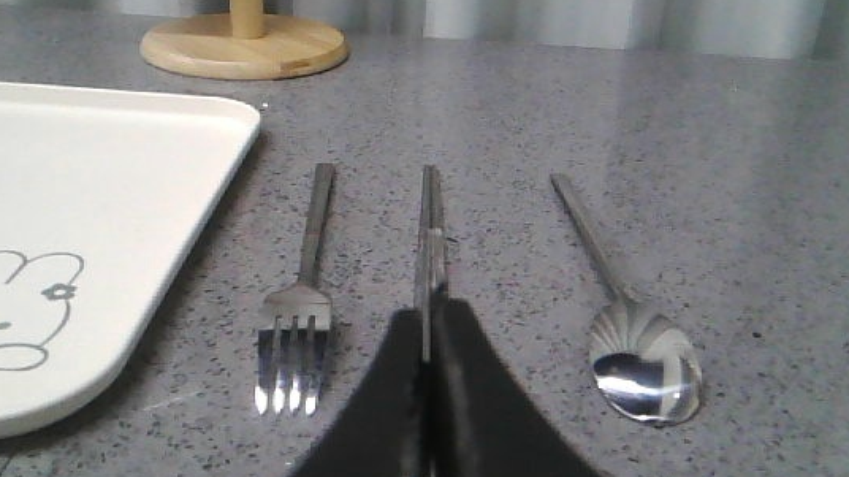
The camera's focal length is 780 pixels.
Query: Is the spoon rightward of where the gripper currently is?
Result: yes
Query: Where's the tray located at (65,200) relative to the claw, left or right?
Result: left
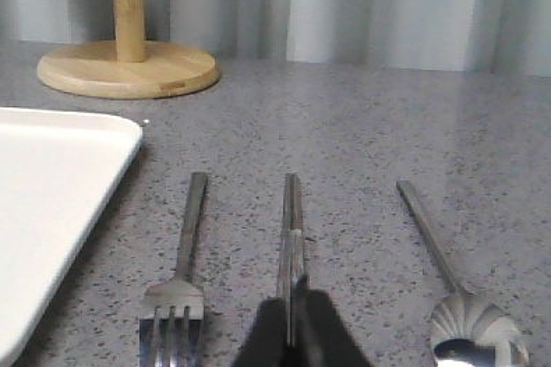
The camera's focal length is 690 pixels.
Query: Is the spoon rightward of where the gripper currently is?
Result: yes
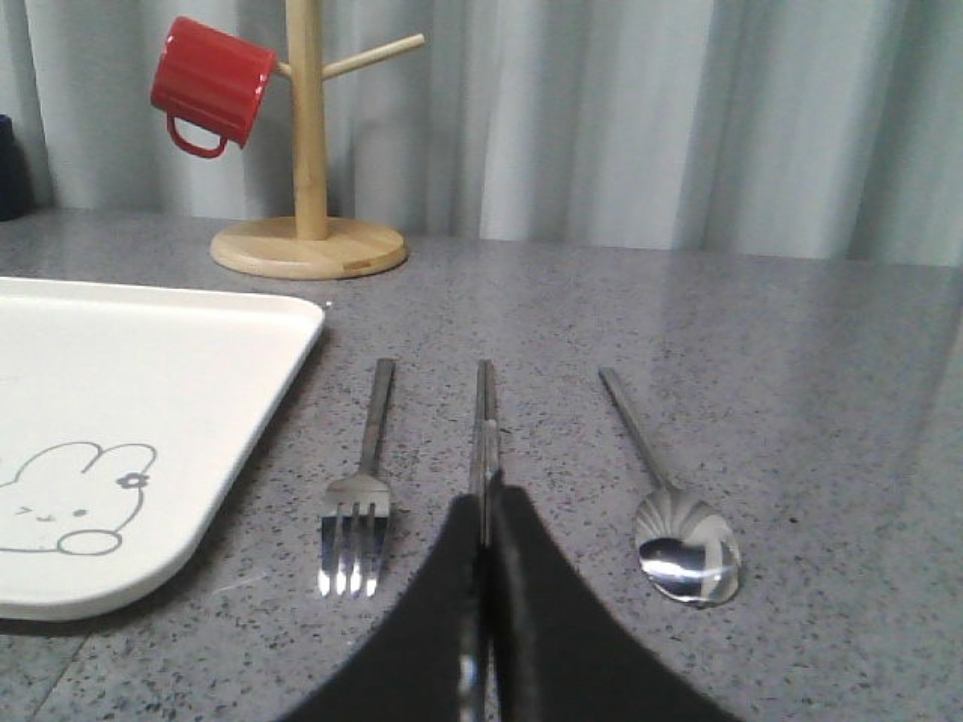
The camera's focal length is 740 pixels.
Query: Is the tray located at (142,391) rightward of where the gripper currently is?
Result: no
